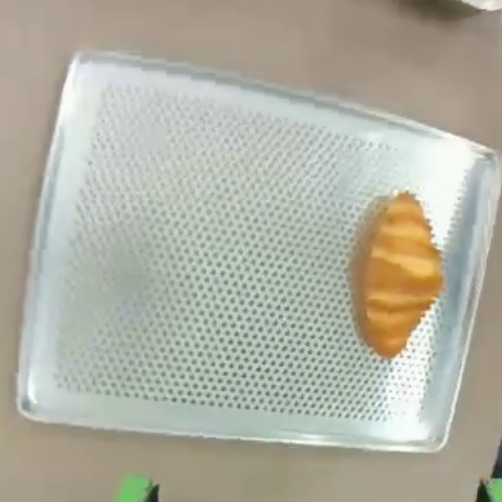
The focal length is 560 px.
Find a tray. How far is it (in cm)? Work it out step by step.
Pixel: (177, 262)
Edge pixels: (225, 440), (289, 93)
Apparent span = sqrt((289 - 225)^2 + (440 - 93)^2) = 353 px
Actual span: about 30.8 cm
Depth = focal length * actual span / apparent span = 560 * 30.8 / 353 = 48.9 cm
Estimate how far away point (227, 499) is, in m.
0.502
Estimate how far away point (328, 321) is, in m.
0.500
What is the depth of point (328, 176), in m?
0.476
